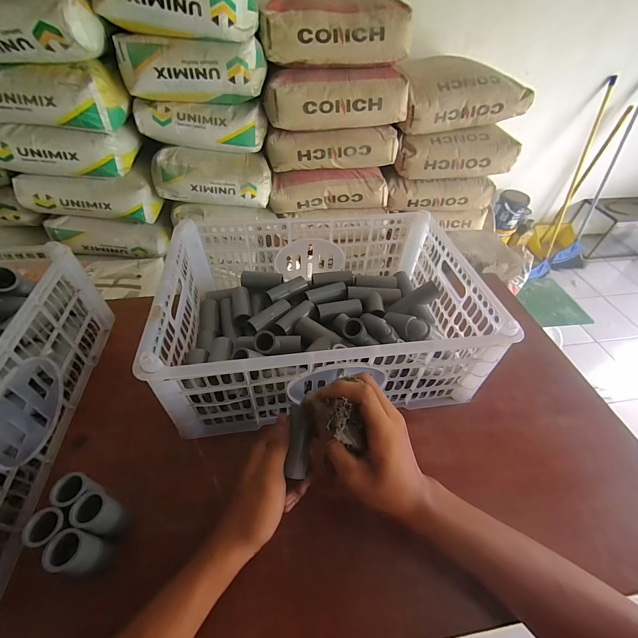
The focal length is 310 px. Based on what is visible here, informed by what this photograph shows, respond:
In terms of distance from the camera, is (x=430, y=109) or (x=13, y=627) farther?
(x=430, y=109)

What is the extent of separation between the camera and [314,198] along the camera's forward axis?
1.03 metres

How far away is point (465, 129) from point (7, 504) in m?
1.36

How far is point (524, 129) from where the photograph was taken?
159.2cm

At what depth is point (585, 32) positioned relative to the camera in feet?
4.37

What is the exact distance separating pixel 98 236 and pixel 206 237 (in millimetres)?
420

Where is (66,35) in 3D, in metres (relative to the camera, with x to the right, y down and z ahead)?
(-0.541, -0.606, 0.657)

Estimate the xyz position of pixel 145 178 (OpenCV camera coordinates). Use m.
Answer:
(-0.525, -0.426, 0.929)

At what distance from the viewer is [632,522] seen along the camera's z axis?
0.35 metres

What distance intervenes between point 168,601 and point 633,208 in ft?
9.41

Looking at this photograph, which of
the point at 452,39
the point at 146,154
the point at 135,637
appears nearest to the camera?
the point at 135,637

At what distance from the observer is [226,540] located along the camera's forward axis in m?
0.27

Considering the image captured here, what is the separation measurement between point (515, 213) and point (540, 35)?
0.76 m

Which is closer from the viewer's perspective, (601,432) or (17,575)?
(17,575)

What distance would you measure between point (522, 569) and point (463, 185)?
3.789 ft

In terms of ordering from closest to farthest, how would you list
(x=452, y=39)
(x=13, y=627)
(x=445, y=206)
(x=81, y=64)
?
(x=13, y=627) < (x=81, y=64) < (x=445, y=206) < (x=452, y=39)

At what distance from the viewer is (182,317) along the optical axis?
398 mm

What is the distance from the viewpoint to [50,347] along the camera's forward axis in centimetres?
37.4

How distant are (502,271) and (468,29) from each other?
44.95 inches

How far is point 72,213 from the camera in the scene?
0.93 meters

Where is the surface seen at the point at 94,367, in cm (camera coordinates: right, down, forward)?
(-33.1, 7.1, 45.3)

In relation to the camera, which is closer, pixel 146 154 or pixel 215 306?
pixel 215 306

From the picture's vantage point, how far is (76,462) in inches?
13.70
